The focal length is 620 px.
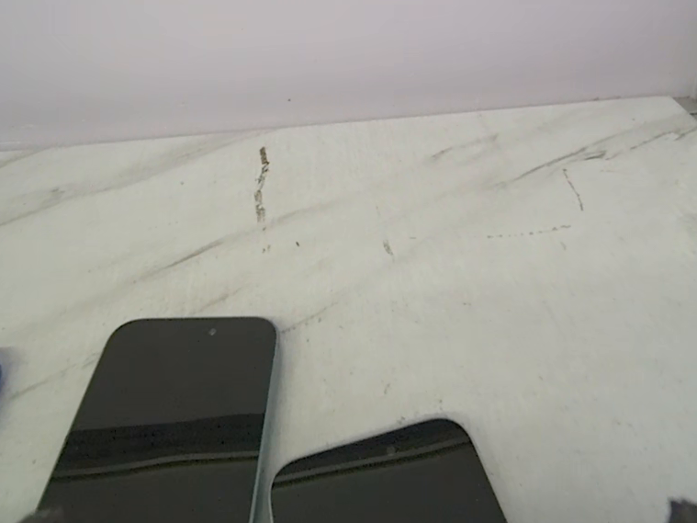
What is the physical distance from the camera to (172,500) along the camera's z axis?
21.2cm

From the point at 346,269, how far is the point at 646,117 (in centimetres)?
23.4

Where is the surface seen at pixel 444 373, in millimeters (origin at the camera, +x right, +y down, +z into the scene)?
(39, 40, 252)

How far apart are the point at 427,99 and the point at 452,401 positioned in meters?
0.248

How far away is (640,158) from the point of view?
1.171ft

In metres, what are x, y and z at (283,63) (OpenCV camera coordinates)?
(-0.044, -0.126, 0.408)

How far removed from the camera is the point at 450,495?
8.08 inches

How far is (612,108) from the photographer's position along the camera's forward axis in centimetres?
40.2

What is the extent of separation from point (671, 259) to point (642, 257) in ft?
0.043

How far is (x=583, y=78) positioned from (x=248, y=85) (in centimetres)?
24.0

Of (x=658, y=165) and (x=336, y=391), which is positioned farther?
(x=658, y=165)

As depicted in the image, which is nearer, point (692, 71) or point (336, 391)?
point (336, 391)

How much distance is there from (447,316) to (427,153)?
0.418 ft

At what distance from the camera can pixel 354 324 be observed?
27.3 centimetres

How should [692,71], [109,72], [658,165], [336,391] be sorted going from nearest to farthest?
[336,391] → [658,165] → [109,72] → [692,71]

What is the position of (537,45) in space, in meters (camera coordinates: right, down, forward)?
(0.132, -0.141, 0.416)

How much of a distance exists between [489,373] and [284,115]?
248 mm

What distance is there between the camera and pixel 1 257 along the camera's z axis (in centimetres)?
31.5

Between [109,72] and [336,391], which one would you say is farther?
[109,72]

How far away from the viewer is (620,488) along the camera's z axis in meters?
0.215

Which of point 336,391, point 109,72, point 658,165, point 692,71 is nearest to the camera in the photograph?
point 336,391

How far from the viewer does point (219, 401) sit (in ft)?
0.778

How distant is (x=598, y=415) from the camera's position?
235mm
